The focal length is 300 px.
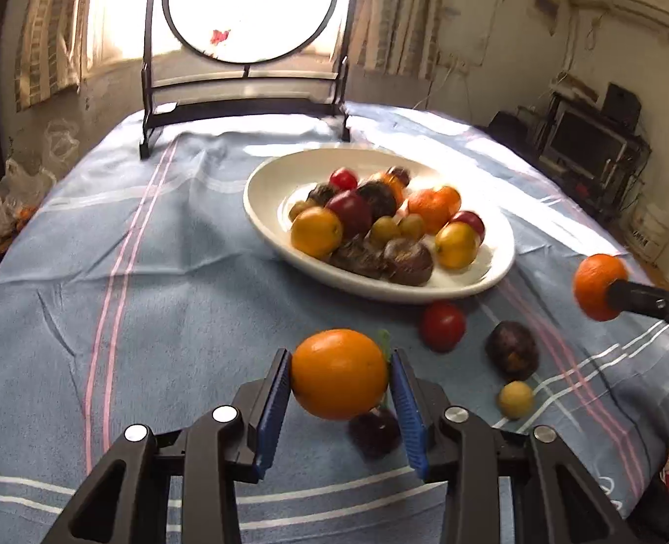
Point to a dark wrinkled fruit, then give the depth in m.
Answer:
[511, 350], 0.164 m

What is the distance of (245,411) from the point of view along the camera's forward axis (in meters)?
0.081

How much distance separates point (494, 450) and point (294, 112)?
563 mm

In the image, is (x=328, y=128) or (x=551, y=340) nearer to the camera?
(x=551, y=340)

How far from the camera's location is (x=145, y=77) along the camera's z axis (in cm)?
33.8

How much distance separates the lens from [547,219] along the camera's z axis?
394 millimetres

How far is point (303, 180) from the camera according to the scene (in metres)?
0.322

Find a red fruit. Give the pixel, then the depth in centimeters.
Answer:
[442,327], 17.7 centimeters

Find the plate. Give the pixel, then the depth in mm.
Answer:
[264,196], 270 mm

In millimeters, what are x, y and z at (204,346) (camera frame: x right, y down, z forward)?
(-80, 45, 169)

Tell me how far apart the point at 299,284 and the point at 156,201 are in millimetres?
200

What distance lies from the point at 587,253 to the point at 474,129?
533mm

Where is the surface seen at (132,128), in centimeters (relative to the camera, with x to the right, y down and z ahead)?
(-40.4, -29.0, 45.7)

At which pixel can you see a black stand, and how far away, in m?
(245,108), 0.458 m

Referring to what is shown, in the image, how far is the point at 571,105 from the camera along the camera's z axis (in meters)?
1.063

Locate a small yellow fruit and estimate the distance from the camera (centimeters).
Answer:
[516,399], 14.5 centimeters

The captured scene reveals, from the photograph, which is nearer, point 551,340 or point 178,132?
point 551,340

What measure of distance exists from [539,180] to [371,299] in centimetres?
54.5

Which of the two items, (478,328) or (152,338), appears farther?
(478,328)

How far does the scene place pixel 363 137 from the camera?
1.721ft

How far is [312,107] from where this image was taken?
1.647 ft

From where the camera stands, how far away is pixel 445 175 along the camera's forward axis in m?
0.344
